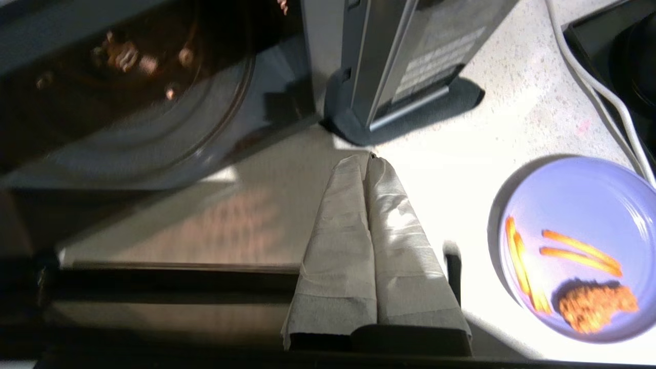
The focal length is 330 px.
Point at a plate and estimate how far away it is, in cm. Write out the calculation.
Pixel: (579, 205)
Edge pixels: (572, 157), (572, 337)
Size in the image = 337 - 157 = 180 px
Actual size ~ 18.8 cm
Depth = focal length * actual size / size in the image = 330 * 18.8 / 180 = 34.5 cm
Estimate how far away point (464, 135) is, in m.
0.363
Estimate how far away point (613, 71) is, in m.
0.364
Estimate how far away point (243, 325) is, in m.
0.344
